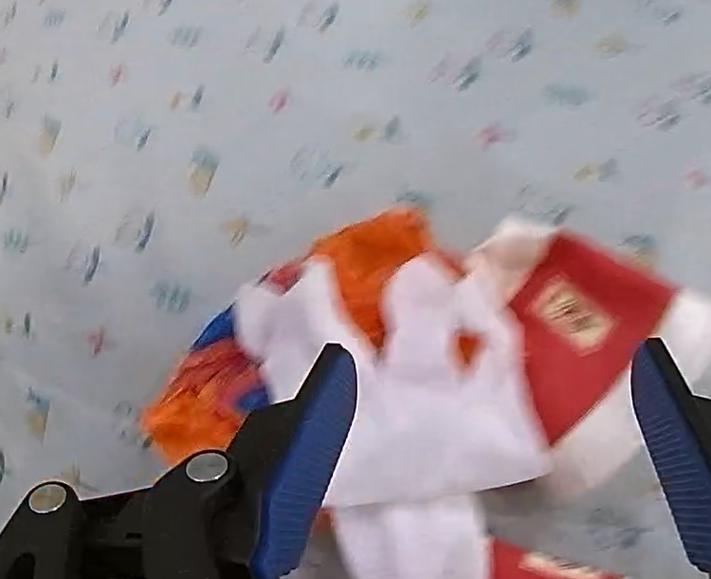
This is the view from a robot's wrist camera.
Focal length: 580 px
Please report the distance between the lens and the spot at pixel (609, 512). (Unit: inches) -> 8.0 inches
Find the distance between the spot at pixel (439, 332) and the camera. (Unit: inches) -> 7.0 inches
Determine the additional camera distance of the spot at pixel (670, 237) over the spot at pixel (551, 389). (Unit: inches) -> 1.5 inches
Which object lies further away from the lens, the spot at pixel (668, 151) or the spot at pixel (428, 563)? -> the spot at pixel (668, 151)
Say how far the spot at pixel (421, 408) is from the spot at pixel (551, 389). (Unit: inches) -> 1.8 inches
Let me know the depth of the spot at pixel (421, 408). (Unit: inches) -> 6.9 inches
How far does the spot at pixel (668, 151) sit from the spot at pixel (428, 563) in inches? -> 8.0 inches
